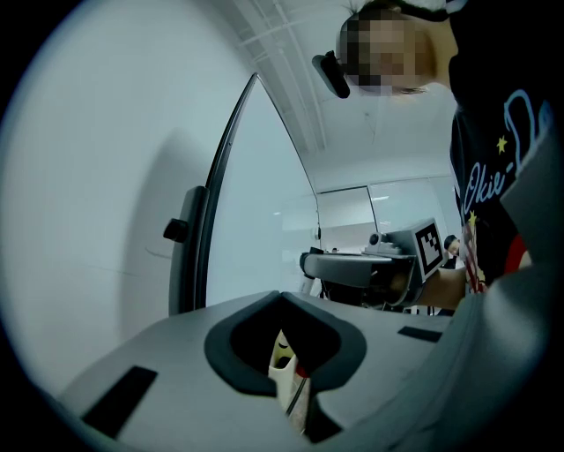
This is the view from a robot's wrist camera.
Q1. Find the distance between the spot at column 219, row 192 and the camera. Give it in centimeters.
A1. About 18.1cm.

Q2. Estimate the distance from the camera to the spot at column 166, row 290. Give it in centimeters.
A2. About 31.0cm.

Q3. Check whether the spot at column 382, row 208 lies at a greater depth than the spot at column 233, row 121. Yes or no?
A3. Yes.

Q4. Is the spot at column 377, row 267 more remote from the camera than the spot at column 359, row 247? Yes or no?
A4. No.

